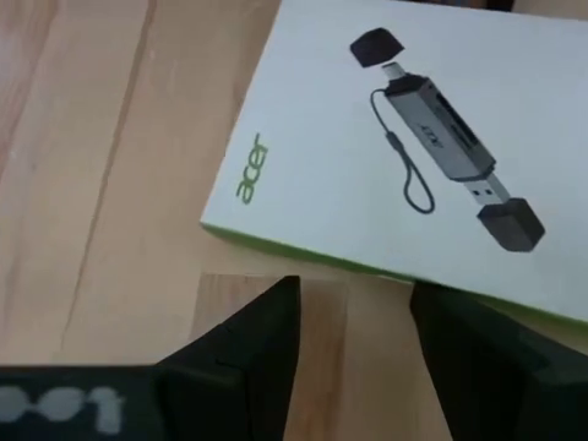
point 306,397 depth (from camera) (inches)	4.2
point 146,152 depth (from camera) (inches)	5.7
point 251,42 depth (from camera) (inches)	5.9
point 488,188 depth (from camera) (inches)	3.7
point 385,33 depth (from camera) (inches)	4.4
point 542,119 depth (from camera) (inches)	3.7
